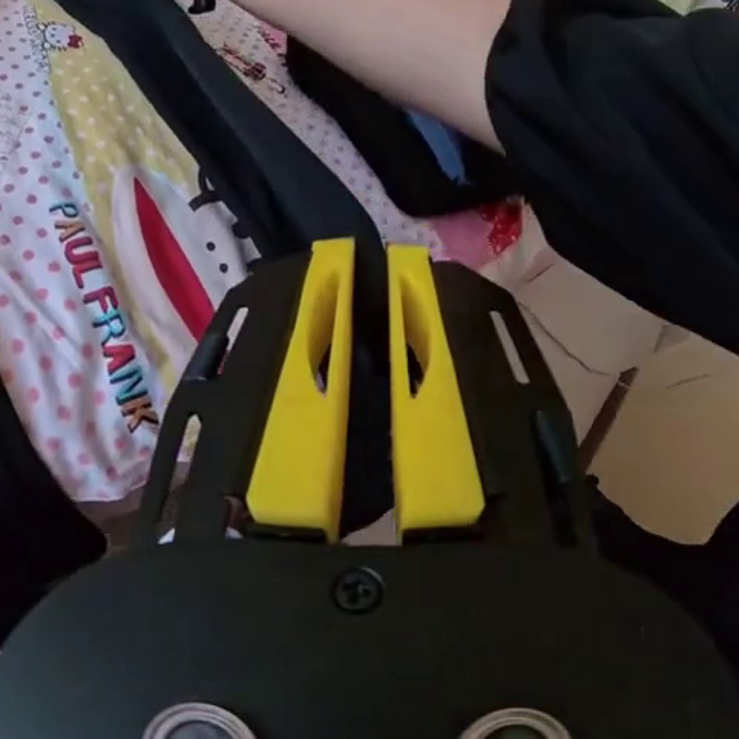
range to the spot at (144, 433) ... 27.6 cm
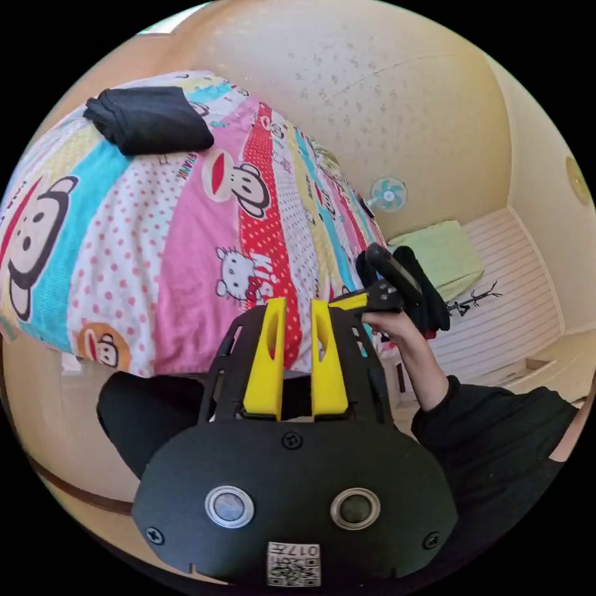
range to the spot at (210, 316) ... 22.2 cm
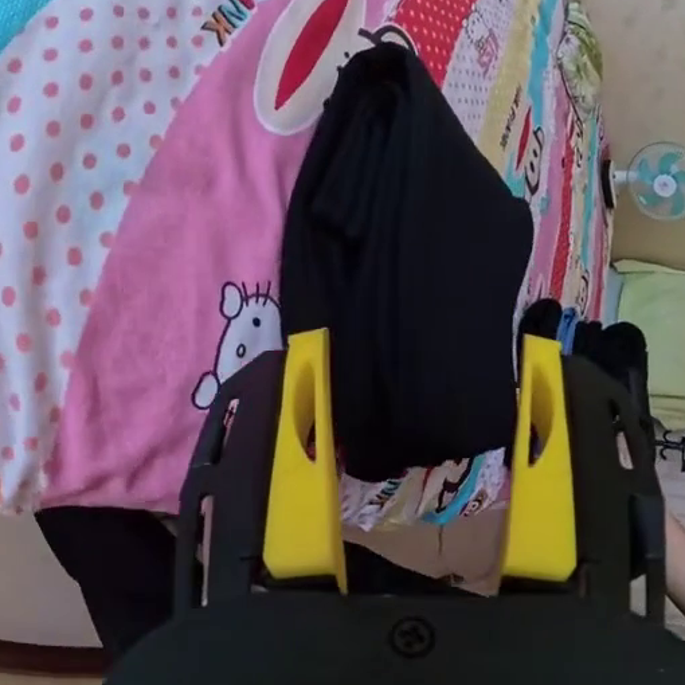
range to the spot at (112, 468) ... 21.8 cm
